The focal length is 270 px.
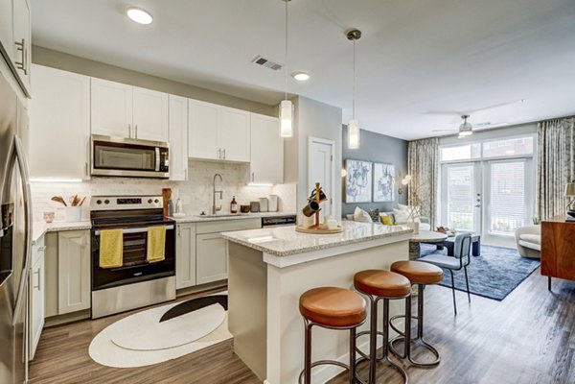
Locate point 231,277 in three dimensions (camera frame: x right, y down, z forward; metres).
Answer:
(-0.45, 0.69, 2.15)

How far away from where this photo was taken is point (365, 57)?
2.96m

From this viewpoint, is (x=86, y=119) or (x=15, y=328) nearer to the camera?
(x=15, y=328)

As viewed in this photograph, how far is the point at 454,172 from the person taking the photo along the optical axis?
703 centimetres

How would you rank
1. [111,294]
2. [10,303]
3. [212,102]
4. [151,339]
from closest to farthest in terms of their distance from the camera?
[10,303] → [151,339] → [111,294] → [212,102]

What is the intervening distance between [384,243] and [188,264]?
2.30 meters

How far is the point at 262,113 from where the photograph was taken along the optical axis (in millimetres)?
4527

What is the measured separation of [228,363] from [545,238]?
4019 mm

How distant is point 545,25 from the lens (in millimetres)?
2359

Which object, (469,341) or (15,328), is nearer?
(15,328)

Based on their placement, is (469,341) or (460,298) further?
(460,298)

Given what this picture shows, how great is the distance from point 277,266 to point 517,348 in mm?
2192

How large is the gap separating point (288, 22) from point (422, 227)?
5.27 meters

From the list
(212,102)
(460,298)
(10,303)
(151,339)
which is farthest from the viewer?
(212,102)

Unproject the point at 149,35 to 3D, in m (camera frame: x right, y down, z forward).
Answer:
(-1.33, -1.51, 2.58)

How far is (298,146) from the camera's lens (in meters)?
4.23

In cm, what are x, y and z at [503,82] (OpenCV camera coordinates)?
(291, -148, 360)

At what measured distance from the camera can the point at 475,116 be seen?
17.2 feet

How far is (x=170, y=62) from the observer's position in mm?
3135

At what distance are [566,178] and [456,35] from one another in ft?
15.8

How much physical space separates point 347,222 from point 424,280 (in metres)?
1.01

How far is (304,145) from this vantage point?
4.29 meters

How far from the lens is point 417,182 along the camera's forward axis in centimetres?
754
